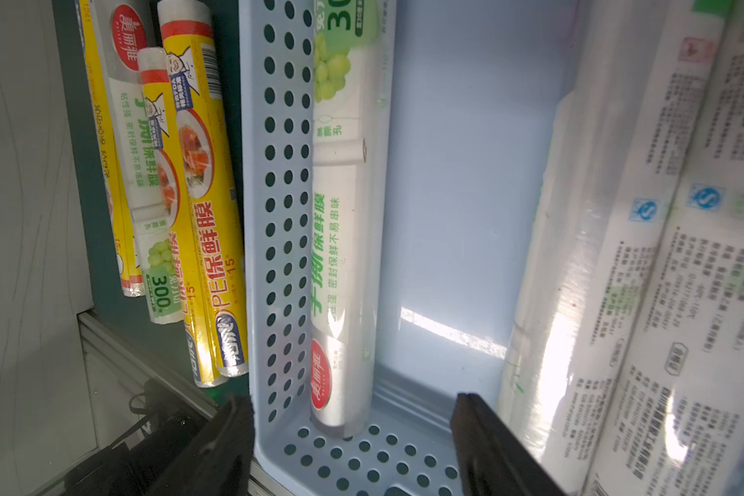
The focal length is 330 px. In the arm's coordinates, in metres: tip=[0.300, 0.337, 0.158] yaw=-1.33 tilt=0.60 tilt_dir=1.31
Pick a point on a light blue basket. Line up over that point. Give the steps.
Light blue basket: pixel (488, 2)
Where the gripper would land: (469, 276)
Error right in the picture ≈ 0.000 m
Error up in the picture ≈ 0.151 m
Picture right, in the arm's axes = (cos(yaw), sin(yaw)) = (cos(-1.33), sin(-1.33)) = (0.238, -0.971)
Picture up, in the arm's axes = (-sin(yaw), cos(yaw)) = (0.971, 0.238)
Move = error right · picture right + error up · picture up = 0.000 · (0.238, -0.971) + 0.151 · (0.971, 0.238) = (0.147, 0.036) m
New position = tip + move = (0.300, 0.337) + (0.147, 0.036) = (0.447, 0.373) m
Distance to move = √(0.147² + 0.036²) = 0.151 m
Lined up already (within 0.02 m)? 0.151 ≥ 0.02, so no
